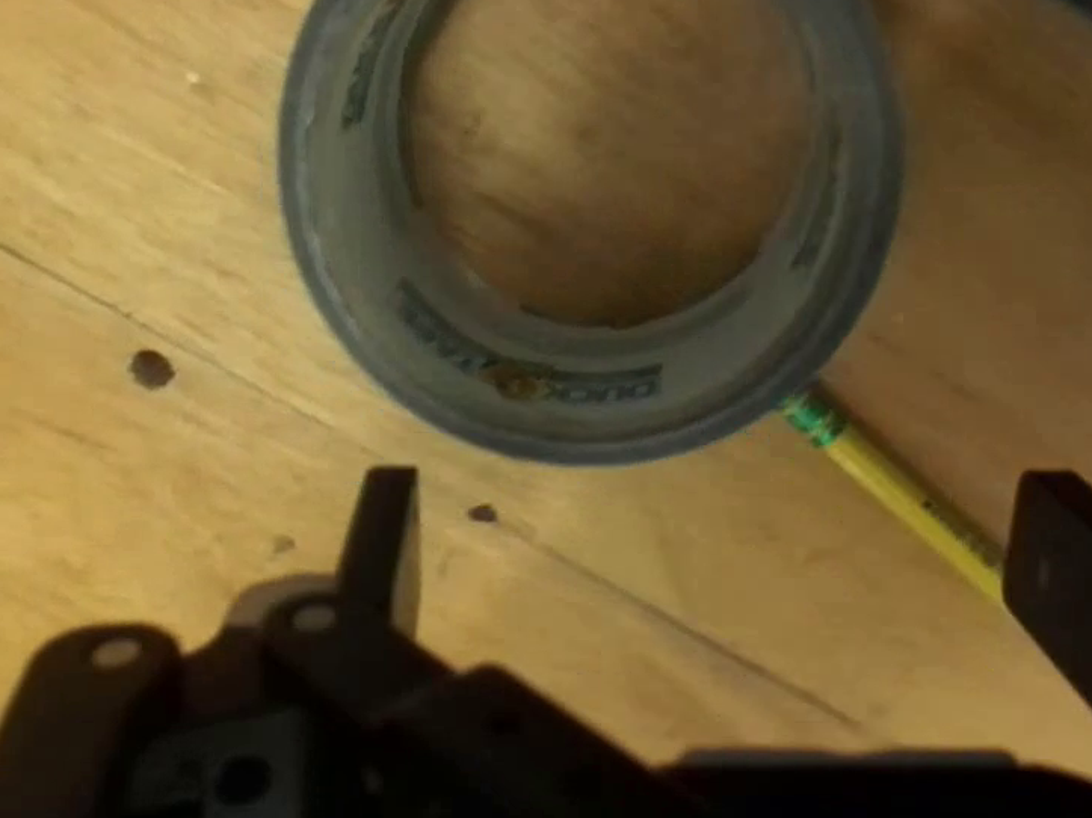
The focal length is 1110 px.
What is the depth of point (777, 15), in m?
0.192
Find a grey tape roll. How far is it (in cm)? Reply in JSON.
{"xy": [325, 183], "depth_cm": 16.9}
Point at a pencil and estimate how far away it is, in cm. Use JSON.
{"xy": [906, 491], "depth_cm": 21.6}
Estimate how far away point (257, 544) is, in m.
0.252
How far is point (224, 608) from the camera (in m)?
0.260
